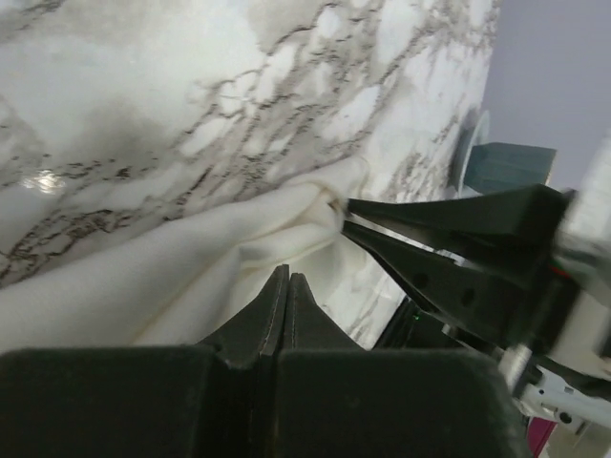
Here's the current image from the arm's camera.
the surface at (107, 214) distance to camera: 11.7 cm
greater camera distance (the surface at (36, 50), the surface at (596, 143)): The surface at (596, 143)
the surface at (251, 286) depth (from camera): 17.7 cm
